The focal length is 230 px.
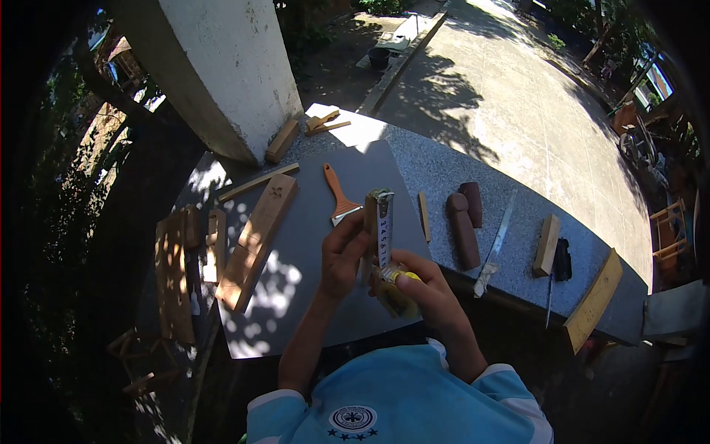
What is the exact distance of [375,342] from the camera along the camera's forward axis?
14.98 inches

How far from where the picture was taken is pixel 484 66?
2068 mm

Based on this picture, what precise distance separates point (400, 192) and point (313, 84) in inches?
85.87

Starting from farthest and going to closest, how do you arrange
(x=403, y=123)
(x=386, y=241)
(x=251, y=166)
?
(x=403, y=123), (x=251, y=166), (x=386, y=241)

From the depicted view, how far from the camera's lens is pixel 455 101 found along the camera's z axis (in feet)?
5.952

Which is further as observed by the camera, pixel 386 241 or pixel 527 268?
pixel 527 268

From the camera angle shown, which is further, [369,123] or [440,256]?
[369,123]

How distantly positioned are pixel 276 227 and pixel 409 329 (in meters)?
0.329

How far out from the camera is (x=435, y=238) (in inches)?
18.17

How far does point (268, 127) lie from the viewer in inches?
18.25

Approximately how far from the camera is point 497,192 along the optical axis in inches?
19.69

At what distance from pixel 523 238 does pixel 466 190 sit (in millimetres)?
201

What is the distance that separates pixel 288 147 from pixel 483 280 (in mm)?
555

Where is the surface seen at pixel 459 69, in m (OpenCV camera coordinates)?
(1.069, -1.777, 1.958)

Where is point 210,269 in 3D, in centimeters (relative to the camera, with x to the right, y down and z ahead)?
(-32.1, 8.9, 38.9)

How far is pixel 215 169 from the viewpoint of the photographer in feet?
1.716

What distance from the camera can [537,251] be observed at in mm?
454

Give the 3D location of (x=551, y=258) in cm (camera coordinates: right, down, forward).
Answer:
(45.0, 7.6, 40.9)

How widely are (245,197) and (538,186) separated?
2136 mm

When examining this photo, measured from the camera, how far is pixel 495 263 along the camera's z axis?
0.441 metres

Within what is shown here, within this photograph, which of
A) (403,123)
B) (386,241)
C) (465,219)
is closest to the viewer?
(386,241)

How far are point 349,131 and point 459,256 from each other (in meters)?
0.402
